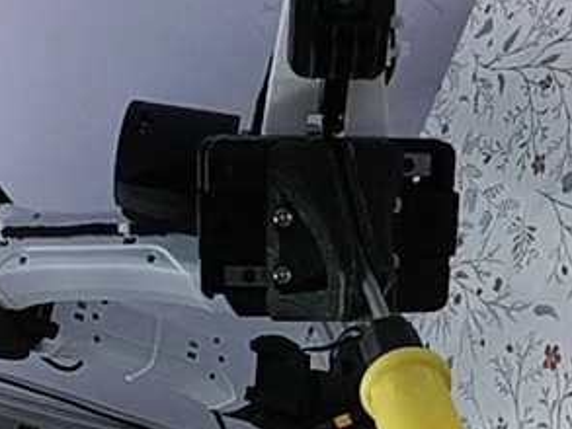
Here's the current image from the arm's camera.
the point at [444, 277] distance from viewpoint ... 26.1 cm
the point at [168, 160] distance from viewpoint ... 31.7 cm
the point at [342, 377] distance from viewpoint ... 65.5 cm
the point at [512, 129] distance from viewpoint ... 56.7 cm
